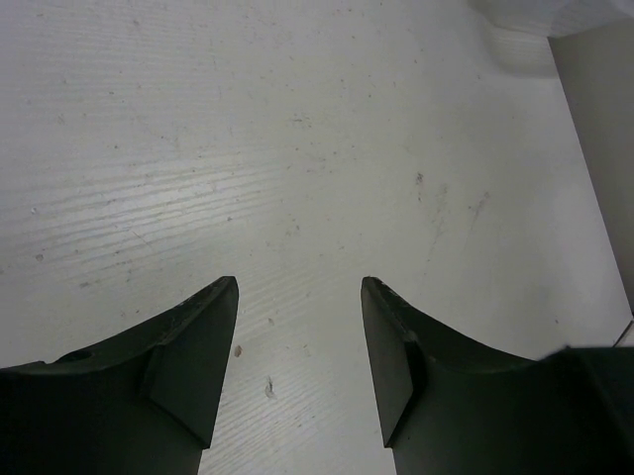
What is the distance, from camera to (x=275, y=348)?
213mm

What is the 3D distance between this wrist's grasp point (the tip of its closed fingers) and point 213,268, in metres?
0.067

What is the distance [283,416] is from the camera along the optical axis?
209mm

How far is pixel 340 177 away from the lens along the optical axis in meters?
0.261

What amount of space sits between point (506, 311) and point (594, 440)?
36.4 cm

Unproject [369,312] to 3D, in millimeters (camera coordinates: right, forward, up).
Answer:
(20, 133, -24)

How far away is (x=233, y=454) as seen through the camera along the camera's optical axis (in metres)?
0.191

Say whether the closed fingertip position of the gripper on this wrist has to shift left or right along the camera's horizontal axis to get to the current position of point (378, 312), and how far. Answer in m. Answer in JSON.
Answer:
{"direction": "right", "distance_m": 0.025}

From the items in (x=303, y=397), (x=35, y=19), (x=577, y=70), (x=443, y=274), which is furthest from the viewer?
(x=577, y=70)

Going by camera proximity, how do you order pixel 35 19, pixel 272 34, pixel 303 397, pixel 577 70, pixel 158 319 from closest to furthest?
pixel 158 319, pixel 35 19, pixel 303 397, pixel 272 34, pixel 577 70

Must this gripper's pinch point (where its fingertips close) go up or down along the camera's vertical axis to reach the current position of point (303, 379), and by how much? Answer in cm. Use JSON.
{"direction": "down", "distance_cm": 6.1}

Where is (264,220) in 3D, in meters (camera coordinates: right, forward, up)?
(-0.026, 0.222, 0.013)

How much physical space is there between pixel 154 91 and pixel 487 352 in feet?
0.635

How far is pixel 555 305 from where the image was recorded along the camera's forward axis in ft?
1.368

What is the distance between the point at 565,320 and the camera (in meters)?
0.424

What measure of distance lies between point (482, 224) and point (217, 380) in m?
0.307

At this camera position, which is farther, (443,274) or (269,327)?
(443,274)

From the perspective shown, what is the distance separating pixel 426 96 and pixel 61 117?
0.279 metres

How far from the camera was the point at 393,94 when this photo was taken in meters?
0.310

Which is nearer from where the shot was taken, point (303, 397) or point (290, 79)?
point (303, 397)

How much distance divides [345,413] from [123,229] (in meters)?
0.164

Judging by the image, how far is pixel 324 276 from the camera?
0.240m

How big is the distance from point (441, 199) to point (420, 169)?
3.2cm

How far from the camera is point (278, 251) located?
0.734 feet

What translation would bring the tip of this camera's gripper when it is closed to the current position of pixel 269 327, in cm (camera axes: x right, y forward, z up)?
(-1.7, 6.4, -3.0)

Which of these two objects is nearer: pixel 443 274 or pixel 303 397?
pixel 303 397

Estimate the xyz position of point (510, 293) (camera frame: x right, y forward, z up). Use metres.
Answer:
(0.192, 0.366, -0.048)
